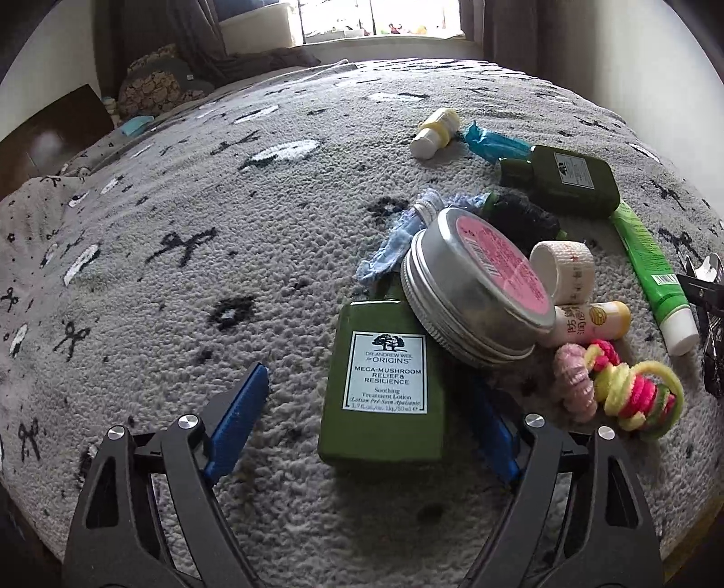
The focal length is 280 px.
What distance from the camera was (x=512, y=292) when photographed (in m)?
0.082

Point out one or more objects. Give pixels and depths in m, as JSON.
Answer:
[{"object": "bandage roll", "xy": [566, 267], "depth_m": 0.102}, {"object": "metal tin", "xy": [475, 290], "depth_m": 0.082}, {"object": "grey blanket", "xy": [281, 213], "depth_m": 0.198}, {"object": "green lotion bottle", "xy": [385, 385], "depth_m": 0.085}]

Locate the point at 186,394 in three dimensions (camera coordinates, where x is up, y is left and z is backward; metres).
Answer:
(-0.052, 0.088, -0.113)

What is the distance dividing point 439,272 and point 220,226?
0.614 feet

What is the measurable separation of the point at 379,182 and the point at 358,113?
0.653 feet

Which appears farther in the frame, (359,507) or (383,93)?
(383,93)

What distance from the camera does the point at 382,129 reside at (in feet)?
0.909

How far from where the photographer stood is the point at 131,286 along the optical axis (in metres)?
0.175

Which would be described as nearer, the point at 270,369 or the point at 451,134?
the point at 270,369

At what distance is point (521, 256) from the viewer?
105 millimetres

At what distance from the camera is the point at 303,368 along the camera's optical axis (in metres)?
0.118

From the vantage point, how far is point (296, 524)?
75mm

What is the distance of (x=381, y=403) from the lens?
8.1cm

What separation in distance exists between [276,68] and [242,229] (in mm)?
1379

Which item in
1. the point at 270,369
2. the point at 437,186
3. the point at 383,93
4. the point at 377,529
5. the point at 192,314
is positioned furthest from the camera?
the point at 383,93

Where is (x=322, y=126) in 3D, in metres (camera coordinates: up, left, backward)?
(0.210, 0.051, -0.309)

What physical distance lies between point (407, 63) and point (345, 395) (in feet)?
3.670

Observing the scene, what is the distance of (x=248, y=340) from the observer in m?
0.130
